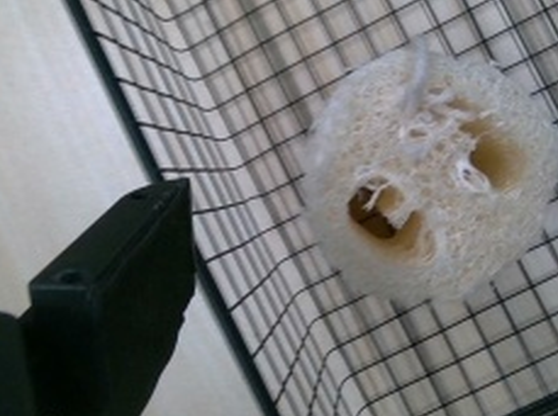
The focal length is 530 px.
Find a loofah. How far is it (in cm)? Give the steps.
Pixel: (432, 161)
Edge pixels: (305, 147), (541, 210)
Apparent size = sqrt((541 - 305)^2 + (210 - 147)^2) = 244 px
True size: about 5.9 cm
Distance from the camera = focal length * true size / apparent size = 530 * 5.9 / 244 = 12.8 cm
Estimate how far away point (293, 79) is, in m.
0.21
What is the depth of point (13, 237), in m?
0.22
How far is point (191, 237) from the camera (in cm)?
9.8
